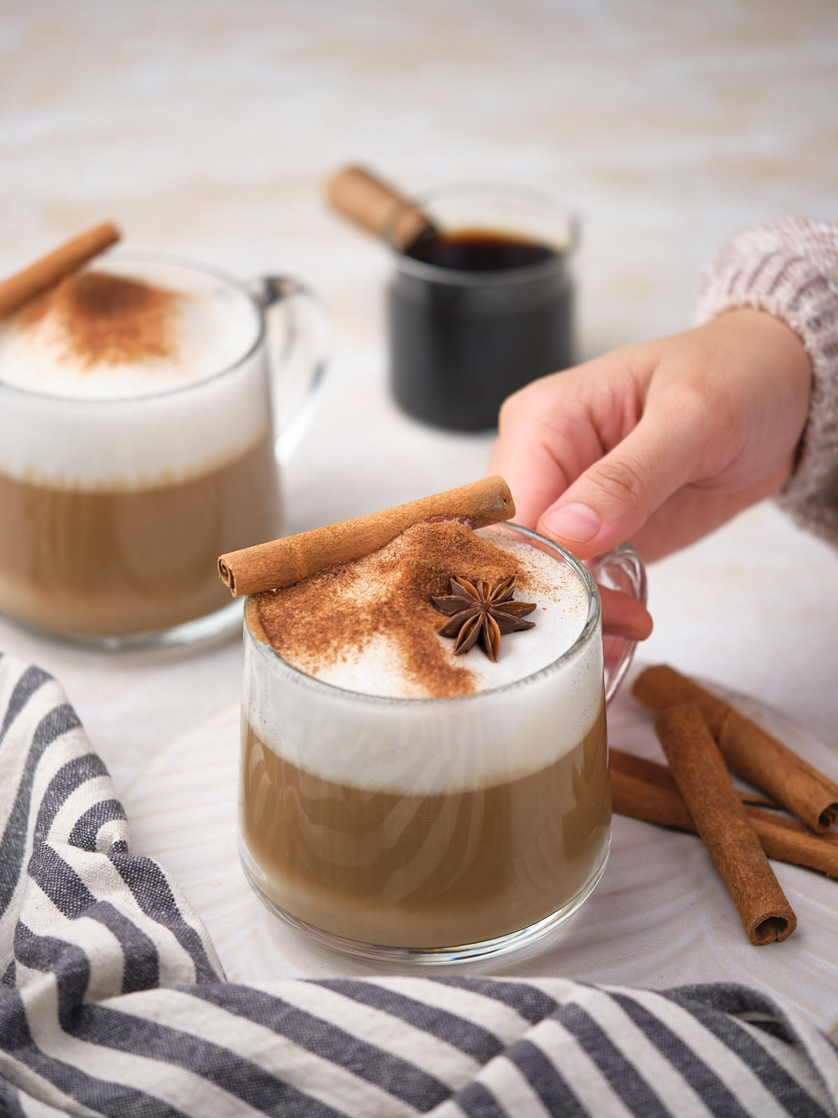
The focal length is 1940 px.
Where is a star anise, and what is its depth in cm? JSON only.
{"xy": [482, 614], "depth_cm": 47.3}
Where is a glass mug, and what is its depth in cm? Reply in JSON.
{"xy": [434, 796], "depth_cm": 46.6}
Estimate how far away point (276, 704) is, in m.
0.476
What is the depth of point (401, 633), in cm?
47.5
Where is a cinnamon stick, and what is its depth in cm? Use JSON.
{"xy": [359, 536], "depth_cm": 50.4}
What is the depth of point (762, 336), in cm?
65.2
